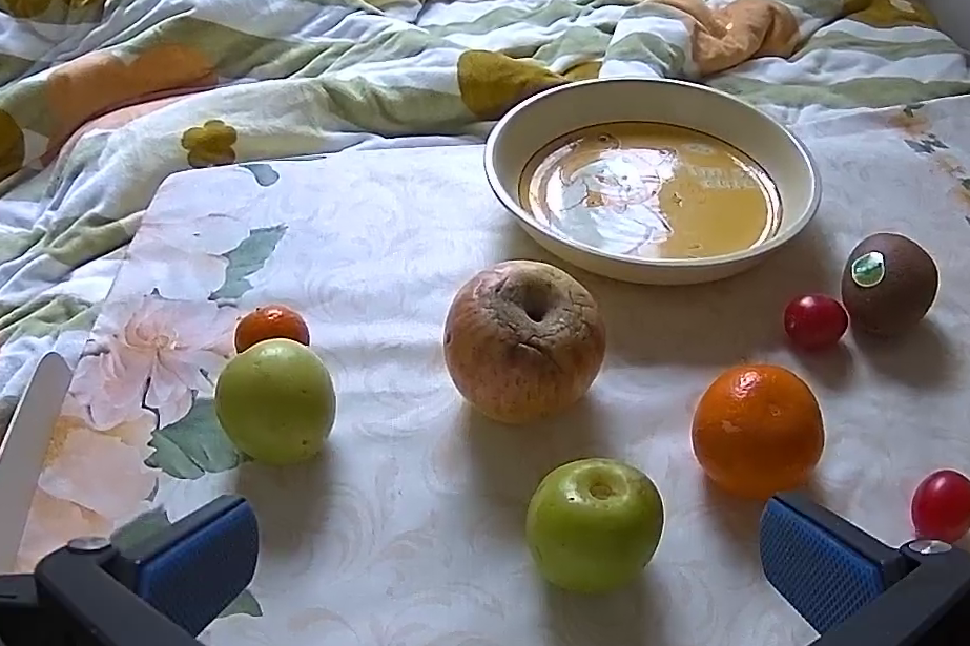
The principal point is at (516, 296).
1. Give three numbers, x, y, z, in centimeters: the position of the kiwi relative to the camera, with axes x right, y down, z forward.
(19.1, -2.1, 36.1)
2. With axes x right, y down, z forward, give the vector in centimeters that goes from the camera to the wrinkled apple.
(0.7, 0.7, 31.3)
